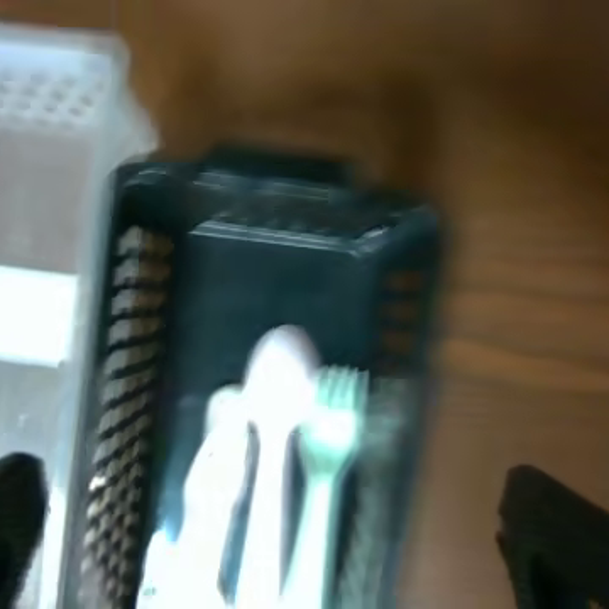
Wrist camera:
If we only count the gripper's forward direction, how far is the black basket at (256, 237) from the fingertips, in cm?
around 19.6 centimetres
